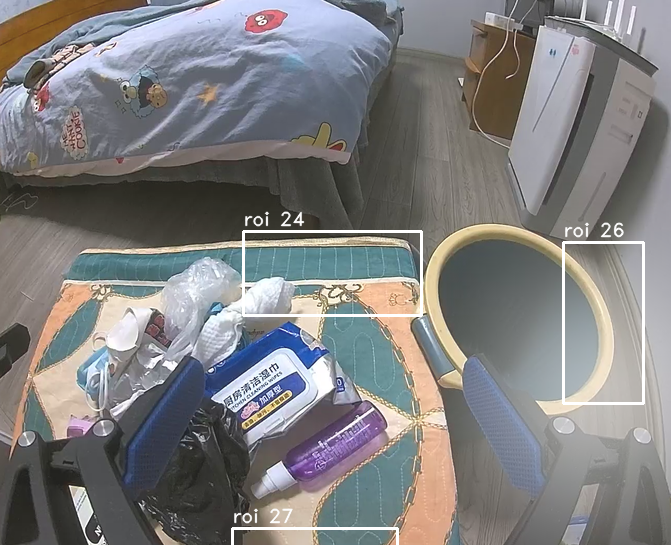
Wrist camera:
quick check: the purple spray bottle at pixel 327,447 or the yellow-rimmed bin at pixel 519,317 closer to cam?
The purple spray bottle.
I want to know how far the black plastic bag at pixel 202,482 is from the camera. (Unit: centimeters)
It's about 15.5 centimetres away.
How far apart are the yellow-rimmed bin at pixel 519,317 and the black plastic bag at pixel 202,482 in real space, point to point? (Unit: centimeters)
I get 48.9 centimetres.
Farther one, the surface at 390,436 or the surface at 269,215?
The surface at 269,215, it's more distant.
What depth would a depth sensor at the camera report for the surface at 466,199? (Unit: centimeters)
Somewhere near 87.3 centimetres.
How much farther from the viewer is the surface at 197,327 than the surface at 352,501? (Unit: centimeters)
Roughly 5.6 centimetres farther from the camera.
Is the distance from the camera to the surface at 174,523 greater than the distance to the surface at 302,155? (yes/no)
no
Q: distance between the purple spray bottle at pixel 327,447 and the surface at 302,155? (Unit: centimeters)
Looks like 39.9 centimetres.
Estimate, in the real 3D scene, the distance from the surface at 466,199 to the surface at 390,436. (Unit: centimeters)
Approximately 79.3 centimetres.
